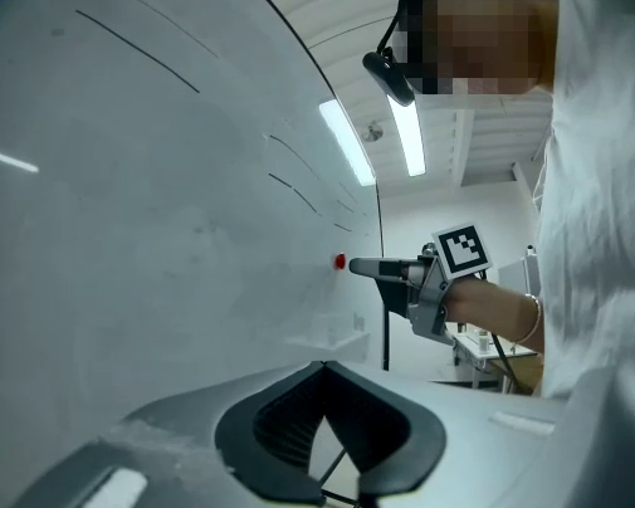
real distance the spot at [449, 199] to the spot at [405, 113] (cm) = 157.9
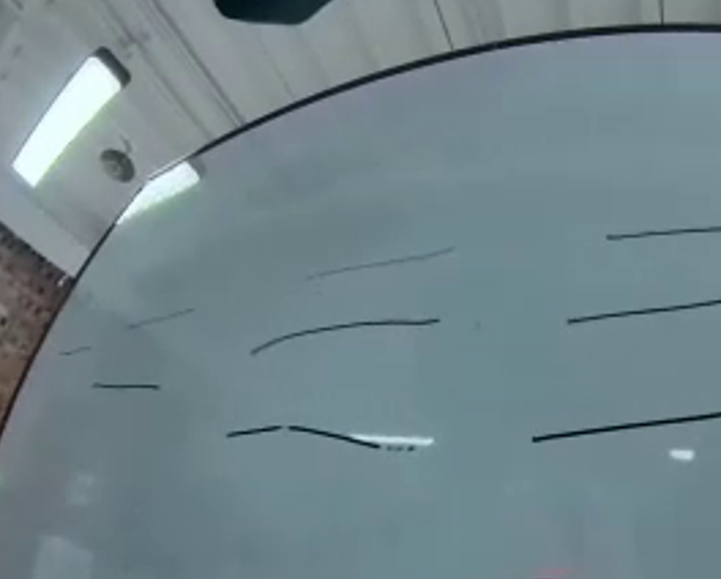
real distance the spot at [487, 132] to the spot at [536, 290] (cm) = 17.1
